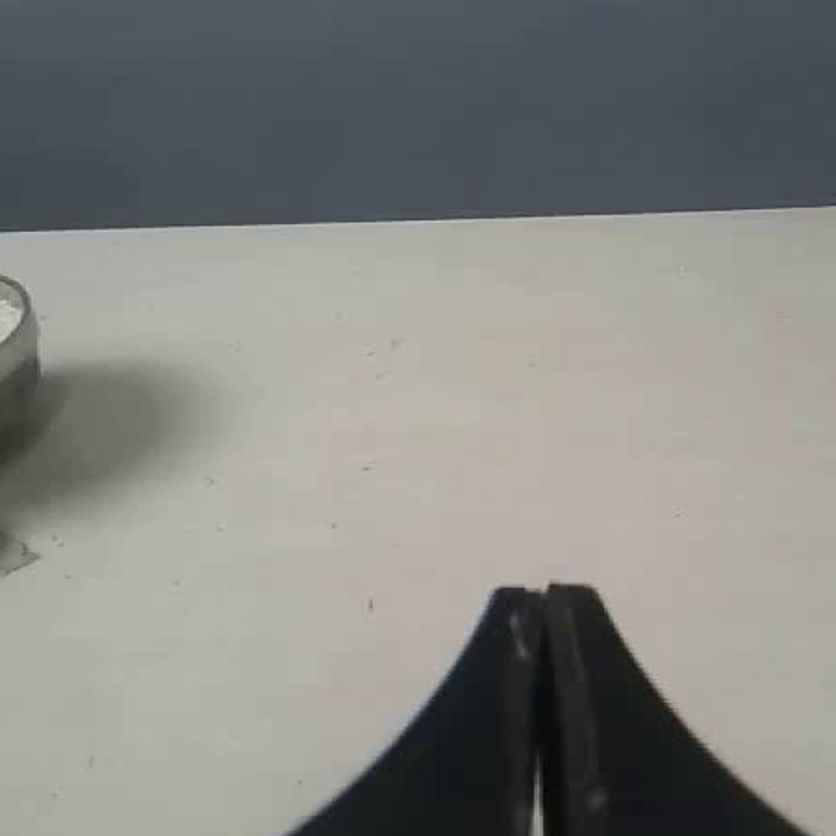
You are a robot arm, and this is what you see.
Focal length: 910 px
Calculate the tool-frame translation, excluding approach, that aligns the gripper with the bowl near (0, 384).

Shift 9.5 in left and 2.4 in down.

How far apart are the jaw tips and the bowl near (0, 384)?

Looks like 15.0 in.

